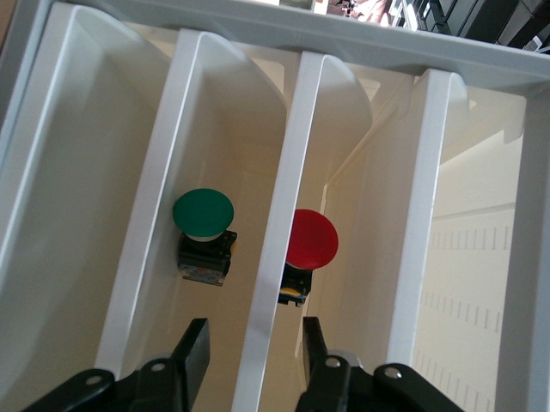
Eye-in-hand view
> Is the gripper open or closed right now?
The gripper is open, with a gap between its two fingers.
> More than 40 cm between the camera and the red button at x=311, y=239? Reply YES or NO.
NO
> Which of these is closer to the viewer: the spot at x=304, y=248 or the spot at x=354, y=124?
the spot at x=304, y=248
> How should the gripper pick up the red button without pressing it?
Grip its black base sides
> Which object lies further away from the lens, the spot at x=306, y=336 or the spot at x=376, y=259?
the spot at x=376, y=259
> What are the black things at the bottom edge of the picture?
They are the two fingers of the gripper.
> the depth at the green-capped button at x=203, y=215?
21.0 cm
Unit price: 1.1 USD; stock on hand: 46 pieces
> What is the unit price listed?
1.1 USD
